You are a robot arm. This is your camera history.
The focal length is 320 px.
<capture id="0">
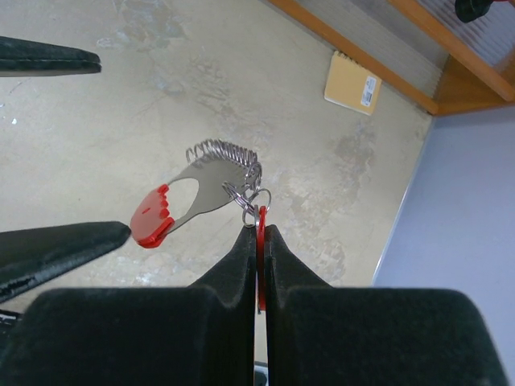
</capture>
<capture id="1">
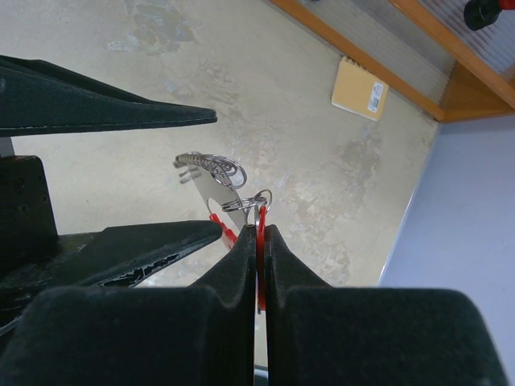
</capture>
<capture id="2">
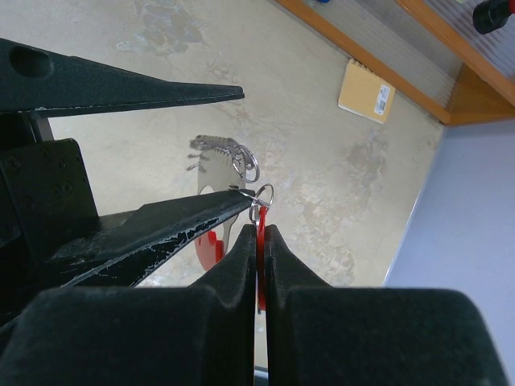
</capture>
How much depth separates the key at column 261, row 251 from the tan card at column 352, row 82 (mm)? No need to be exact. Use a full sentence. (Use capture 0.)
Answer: The tan card at column 352, row 82 is 435 millimeters farther back.
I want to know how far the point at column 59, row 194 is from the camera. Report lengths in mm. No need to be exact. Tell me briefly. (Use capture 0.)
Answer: About 414 millimeters from the camera.
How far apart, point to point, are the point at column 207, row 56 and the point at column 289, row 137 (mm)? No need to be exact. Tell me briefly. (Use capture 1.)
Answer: Looks like 175 millimeters.
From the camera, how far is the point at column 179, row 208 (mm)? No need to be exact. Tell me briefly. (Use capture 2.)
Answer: Around 137 millimeters.
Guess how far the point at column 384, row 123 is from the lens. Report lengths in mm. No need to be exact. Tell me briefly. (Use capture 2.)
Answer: About 576 millimeters from the camera.
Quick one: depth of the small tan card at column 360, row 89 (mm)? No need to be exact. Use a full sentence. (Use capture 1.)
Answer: The camera is 548 millimeters from the small tan card at column 360, row 89.
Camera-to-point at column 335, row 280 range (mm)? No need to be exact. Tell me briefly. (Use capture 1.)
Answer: Depth: 577 millimeters.
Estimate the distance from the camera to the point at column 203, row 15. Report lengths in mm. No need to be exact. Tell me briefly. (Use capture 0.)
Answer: About 455 millimeters from the camera.
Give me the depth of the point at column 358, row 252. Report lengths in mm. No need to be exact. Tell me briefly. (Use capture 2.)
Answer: Looks like 584 millimeters.
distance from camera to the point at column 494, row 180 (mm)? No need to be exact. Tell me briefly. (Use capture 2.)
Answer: It's roughly 552 millimeters from the lens.
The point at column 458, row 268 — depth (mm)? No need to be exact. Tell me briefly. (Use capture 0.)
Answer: The point at column 458, row 268 sits about 524 millimeters away.
